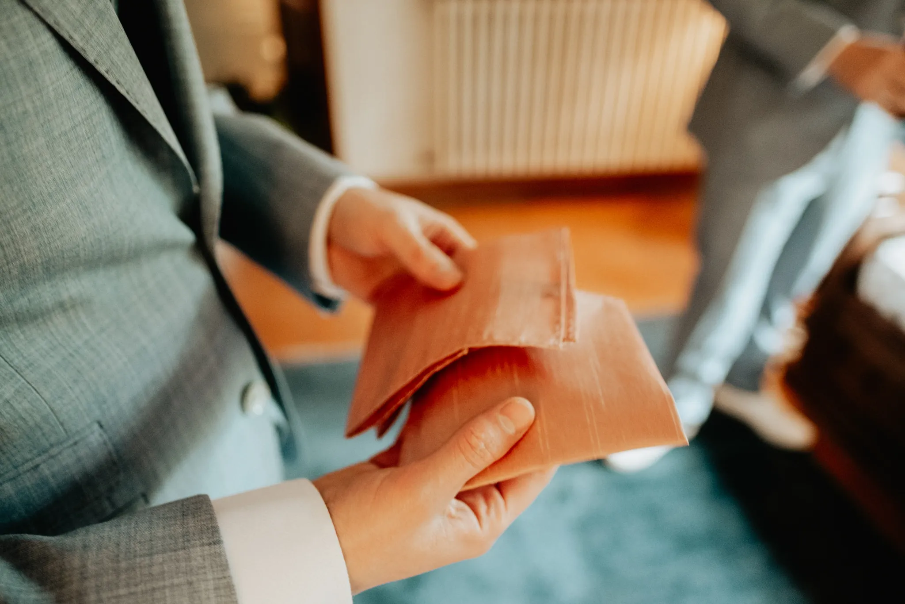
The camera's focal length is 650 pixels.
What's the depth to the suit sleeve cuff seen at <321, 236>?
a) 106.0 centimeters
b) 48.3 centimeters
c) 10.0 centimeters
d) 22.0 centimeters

b

